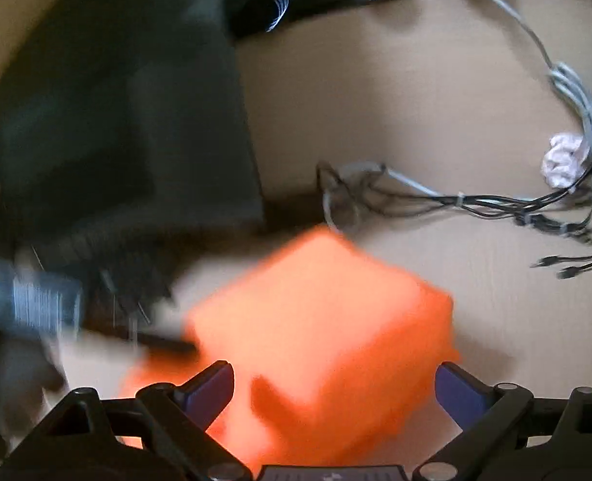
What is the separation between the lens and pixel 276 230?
2.087 ft

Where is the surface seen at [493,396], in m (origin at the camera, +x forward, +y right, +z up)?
(0.090, 0.054, -0.042)

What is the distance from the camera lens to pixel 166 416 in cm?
8.3

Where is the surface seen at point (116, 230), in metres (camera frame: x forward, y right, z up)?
(0.545, -0.274, 0.024)

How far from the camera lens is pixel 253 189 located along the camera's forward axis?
1.580 ft

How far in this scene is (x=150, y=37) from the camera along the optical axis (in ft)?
1.446

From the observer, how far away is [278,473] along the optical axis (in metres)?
0.058

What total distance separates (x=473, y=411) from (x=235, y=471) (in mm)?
73

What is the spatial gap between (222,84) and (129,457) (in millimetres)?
443

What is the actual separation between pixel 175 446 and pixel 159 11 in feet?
1.724

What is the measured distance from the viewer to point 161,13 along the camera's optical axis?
1.401ft

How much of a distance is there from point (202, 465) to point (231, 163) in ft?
1.430

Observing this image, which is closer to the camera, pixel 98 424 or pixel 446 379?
pixel 98 424

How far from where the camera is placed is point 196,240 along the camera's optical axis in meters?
0.678

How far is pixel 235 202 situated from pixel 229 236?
0.191 meters

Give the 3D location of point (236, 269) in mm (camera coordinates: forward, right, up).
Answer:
(546, -84, -40)

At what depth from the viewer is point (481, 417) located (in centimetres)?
7.4

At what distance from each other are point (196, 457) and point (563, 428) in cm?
7.8

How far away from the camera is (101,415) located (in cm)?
7.6
